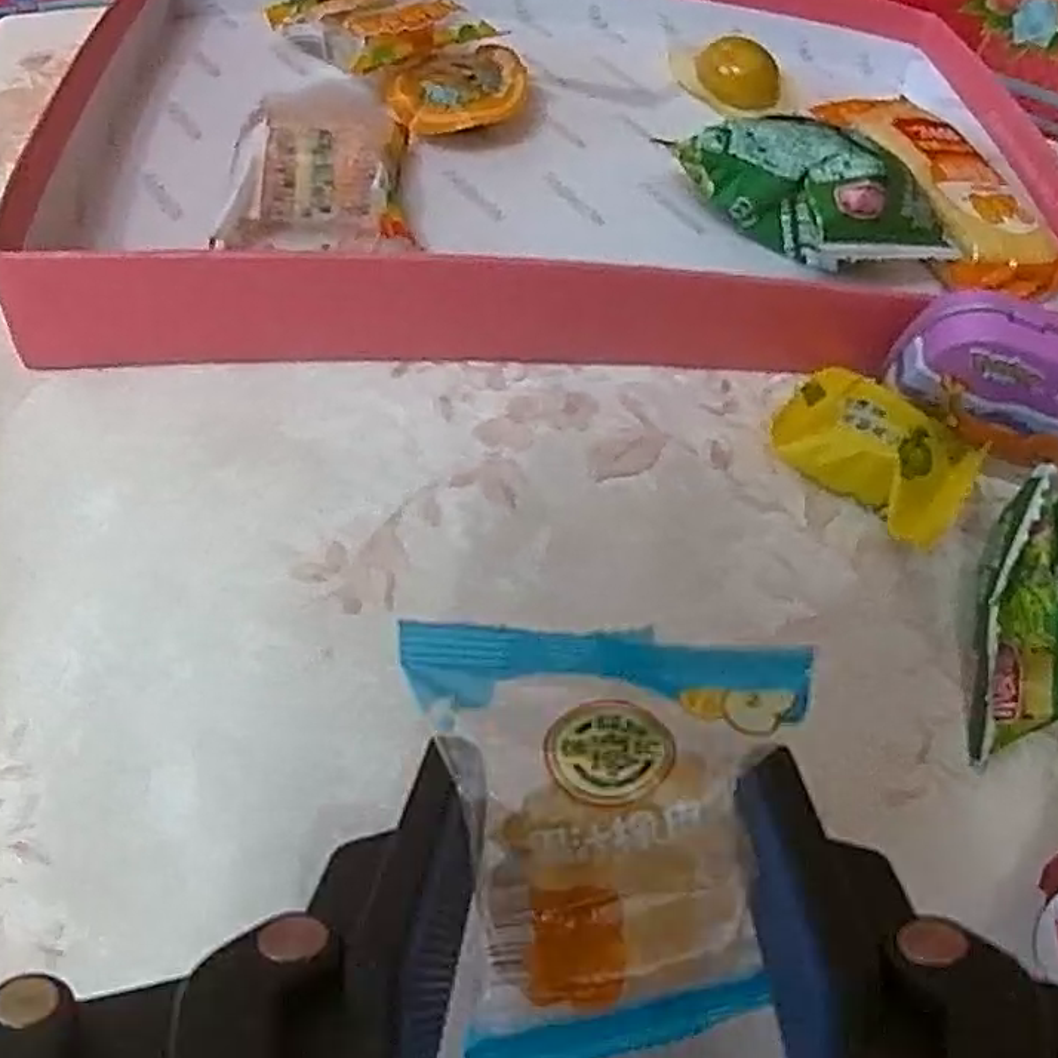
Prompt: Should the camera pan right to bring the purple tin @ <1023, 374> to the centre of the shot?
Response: Yes

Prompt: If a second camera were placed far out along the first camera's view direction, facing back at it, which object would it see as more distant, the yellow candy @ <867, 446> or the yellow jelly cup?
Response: The yellow candy

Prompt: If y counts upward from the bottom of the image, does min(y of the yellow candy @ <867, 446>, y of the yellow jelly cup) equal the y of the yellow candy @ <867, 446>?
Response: Yes

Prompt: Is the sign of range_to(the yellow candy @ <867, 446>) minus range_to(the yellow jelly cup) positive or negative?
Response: Negative

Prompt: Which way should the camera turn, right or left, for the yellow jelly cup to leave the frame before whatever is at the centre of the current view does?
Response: Left

